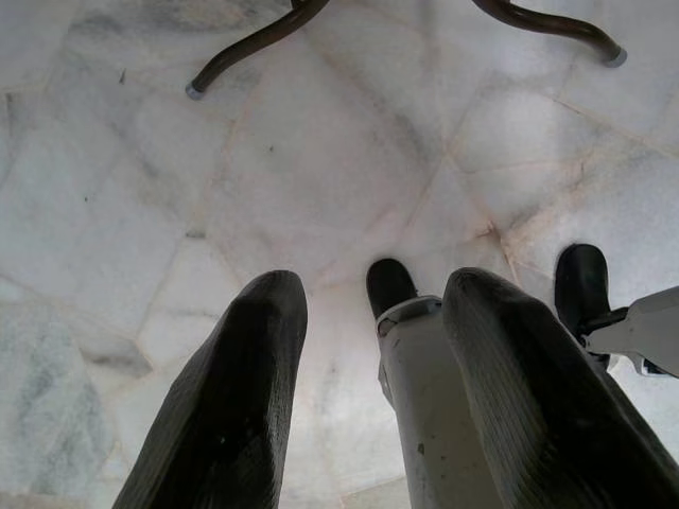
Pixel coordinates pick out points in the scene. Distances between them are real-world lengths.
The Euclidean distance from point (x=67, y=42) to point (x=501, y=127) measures 27.6 in.
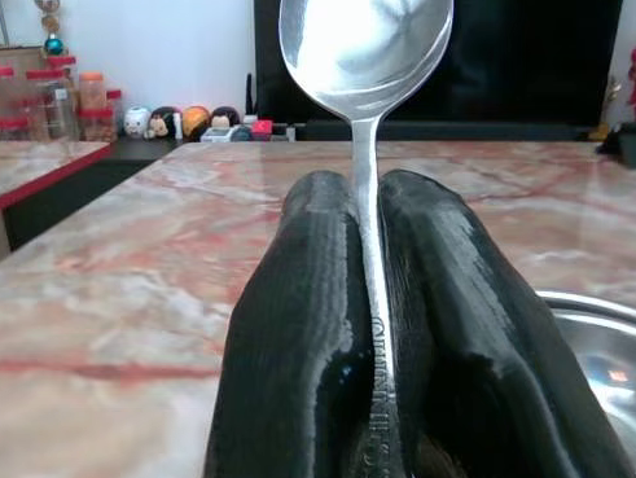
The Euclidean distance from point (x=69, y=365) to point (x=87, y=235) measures 9.7 in.
